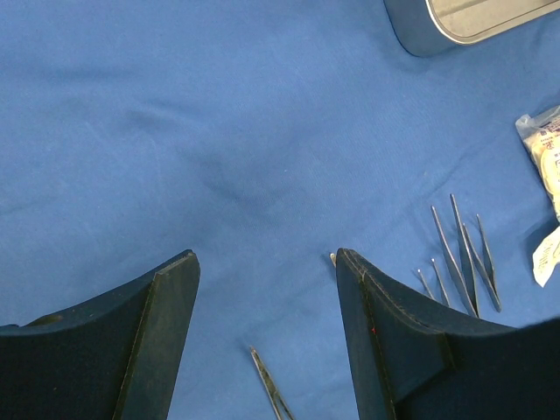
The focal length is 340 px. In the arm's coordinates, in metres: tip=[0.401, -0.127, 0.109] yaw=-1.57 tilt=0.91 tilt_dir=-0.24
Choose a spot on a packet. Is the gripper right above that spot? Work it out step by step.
Packet: pixel (539, 131)
Where the gripper would land: (235, 242)
Error right in the image ≈ 0.262 m
Error up in the image ≈ 0.089 m
Image right, in the arm's axes = (cos(yaw), sin(yaw)) = (cos(-1.57), sin(-1.57)) = (0.001, -1.000)
Image up, in the arm's axes = (-sin(yaw), cos(yaw)) = (1.000, 0.001)
Move = error right × image right + error up × image up = 0.262 × (0.001, -1.000) + 0.089 × (1.000, 0.001) = (0.089, -0.262) m
Goal = tip + move = (0.401, -0.127) + (0.089, -0.262) = (0.490, -0.389) m
Distance to move = √(0.089² + (-0.262)²) = 0.277 m
Lined up (within 0.02 m)? 0.277 ≥ 0.02, so no
